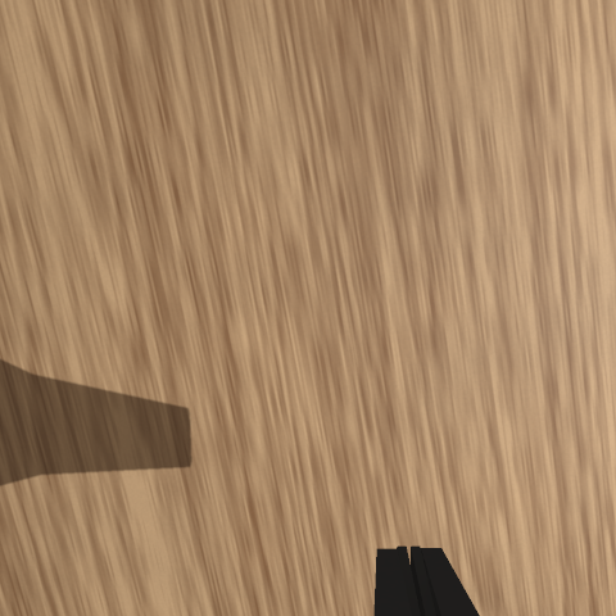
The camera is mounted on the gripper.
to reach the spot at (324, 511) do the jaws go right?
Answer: Nope
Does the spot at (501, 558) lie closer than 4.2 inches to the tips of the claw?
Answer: Yep
